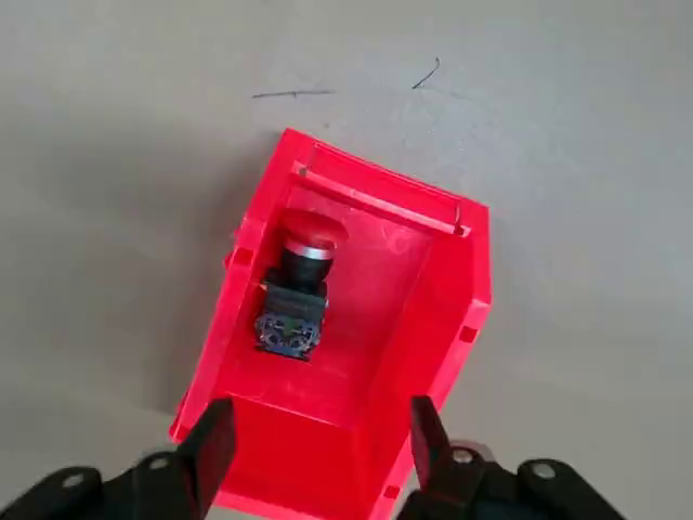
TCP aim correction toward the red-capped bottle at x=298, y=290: left: 0.02 meters, then up: 0.03 meters
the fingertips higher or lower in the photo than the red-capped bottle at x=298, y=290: lower
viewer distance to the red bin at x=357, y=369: 0.26 meters
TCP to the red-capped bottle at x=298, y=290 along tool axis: 0.07 meters
